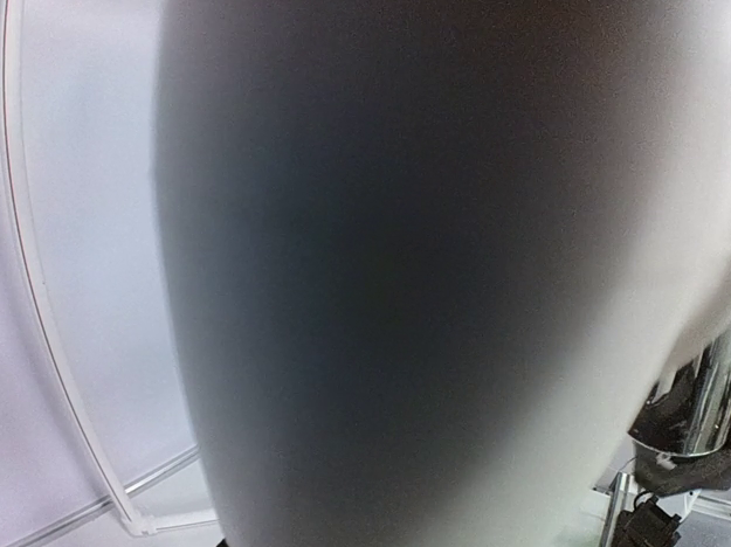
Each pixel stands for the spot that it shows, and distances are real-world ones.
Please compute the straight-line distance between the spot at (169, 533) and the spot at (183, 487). around 0.097 metres
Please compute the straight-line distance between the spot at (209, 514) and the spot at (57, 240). around 0.478 metres
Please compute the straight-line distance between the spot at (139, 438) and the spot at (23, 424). around 0.217 metres
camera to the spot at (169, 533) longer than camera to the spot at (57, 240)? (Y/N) Y
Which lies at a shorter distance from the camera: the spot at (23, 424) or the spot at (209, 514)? the spot at (23, 424)
